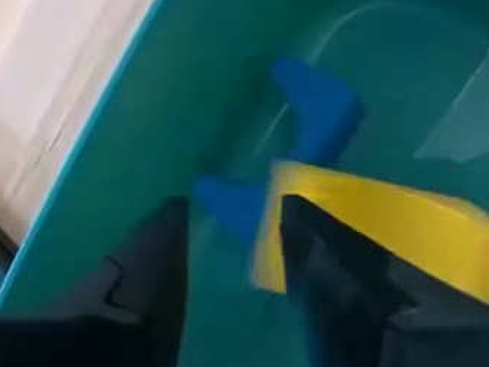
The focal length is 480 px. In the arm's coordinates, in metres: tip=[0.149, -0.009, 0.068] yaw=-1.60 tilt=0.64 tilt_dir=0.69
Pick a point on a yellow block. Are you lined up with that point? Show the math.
Yellow block: pixel (429, 226)
Going straight down, the gripper lands at: (318, 208)
Gap right in the picture ≈ 0.039 m
Gap up in the picture ≈ -0.003 m
Picture right, in the arm's axes = (cos(yaw), sin(yaw)) = (cos(-1.60), sin(-1.60)) = (-0.029, -1.000)
Picture up, in the arm's axes = (-sin(yaw), cos(yaw)) = (1.000, -0.029)
Move = gap right × picture right + gap up × picture up = 0.039 × (-0.029, -1.000) + (-0.003) × (1.000, -0.029) = (-0.004, -0.039) m
Target = tip + move = (0.149, -0.009) + (-0.004, -0.039) = (0.145, -0.048) m
Distance to move = √((-0.004)² + (-0.039)²) = 0.039 m
Lined up (within 0.02 m)? 0.039 ≥ 0.02, so no
